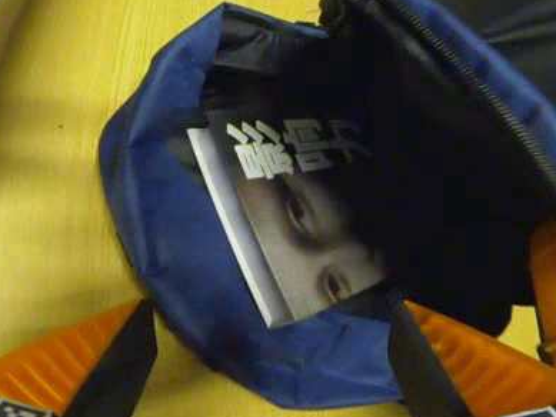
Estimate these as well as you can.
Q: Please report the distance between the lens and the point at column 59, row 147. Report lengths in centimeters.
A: Its depth is about 25.6 cm.
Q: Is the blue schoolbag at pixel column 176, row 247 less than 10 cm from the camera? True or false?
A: False.
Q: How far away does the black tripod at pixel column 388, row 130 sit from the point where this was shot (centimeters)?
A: I don't see a black tripod.
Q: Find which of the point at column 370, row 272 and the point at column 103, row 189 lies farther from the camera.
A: The point at column 370, row 272 lies farther out.
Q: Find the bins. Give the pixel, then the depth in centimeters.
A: I can't spot any bins.
